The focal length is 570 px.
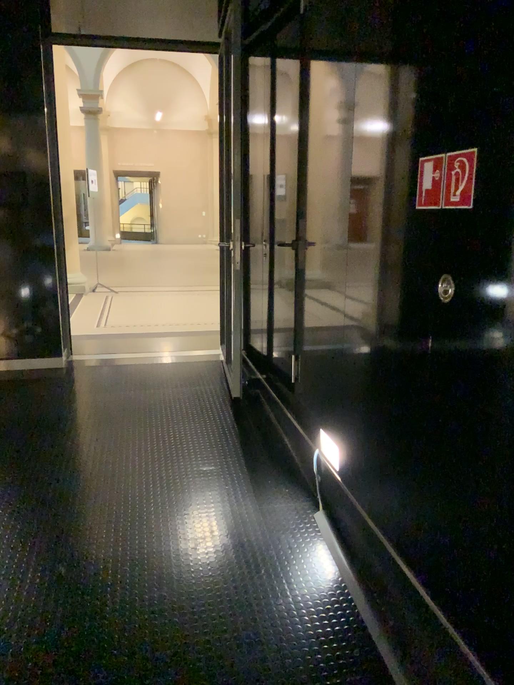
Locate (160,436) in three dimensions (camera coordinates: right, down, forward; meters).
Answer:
(-0.59, 0.63, 3.52)

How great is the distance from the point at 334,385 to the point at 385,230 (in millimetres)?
818

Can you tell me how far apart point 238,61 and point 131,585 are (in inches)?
135

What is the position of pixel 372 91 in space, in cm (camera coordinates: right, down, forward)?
(42, -88, 204)

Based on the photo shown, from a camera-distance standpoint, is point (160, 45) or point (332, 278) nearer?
point (332, 278)

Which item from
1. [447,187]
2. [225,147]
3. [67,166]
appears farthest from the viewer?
[67,166]

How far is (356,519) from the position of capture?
7.89 feet

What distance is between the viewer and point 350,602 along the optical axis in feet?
6.98

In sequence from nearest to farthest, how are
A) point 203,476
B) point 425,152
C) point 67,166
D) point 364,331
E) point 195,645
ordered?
point 425,152
point 195,645
point 364,331
point 203,476
point 67,166

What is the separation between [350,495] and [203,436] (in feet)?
4.31

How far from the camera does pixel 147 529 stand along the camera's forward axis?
2537 millimetres

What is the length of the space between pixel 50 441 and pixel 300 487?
4.90 feet

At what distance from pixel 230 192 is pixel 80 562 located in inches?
109

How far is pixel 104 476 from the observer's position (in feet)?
9.80

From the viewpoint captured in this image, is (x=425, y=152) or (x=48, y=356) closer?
(x=425, y=152)

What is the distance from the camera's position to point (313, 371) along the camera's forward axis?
2.89m

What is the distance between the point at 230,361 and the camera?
4.39 meters

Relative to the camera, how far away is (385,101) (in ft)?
6.30

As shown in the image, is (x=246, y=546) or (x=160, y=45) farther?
(x=160, y=45)

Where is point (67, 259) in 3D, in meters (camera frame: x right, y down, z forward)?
(-1.60, -0.64, 4.80)

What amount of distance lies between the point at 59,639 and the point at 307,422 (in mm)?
1530

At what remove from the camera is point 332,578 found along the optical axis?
226cm

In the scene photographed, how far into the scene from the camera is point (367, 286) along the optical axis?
87.2 inches
